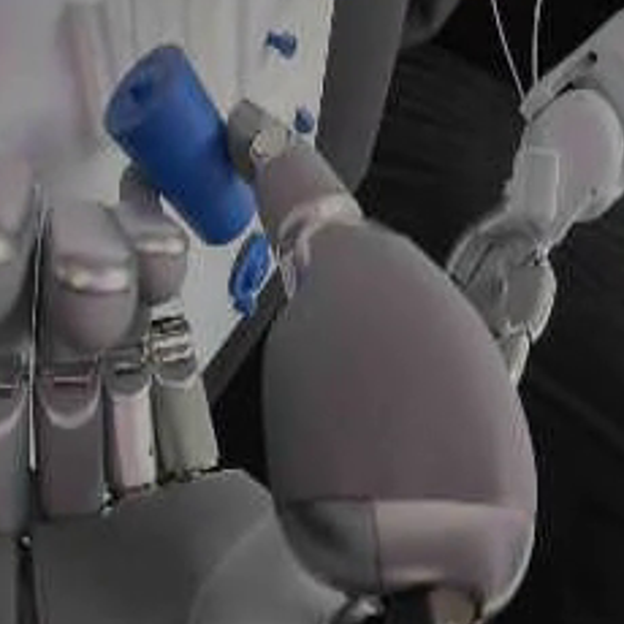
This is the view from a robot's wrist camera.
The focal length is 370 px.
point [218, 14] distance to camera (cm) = 17.0
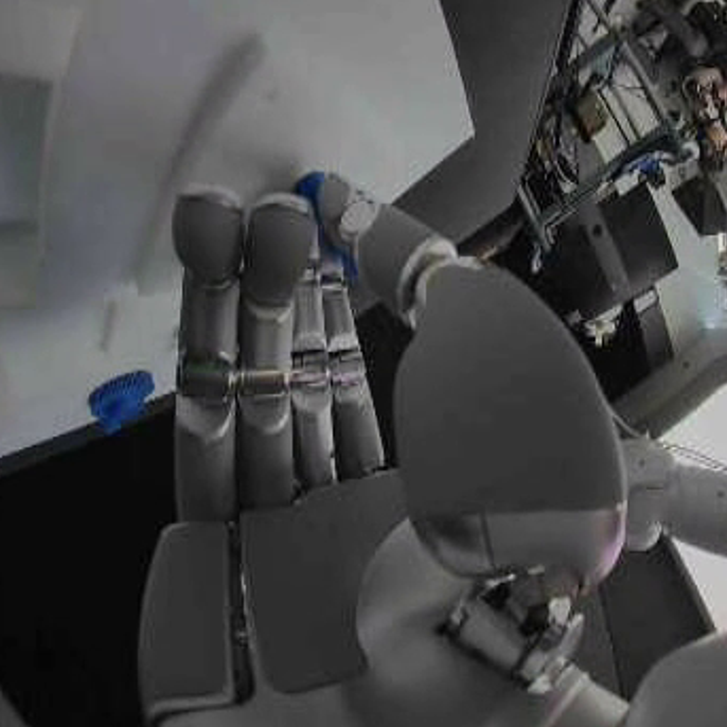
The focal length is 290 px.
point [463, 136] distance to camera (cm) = 16.2
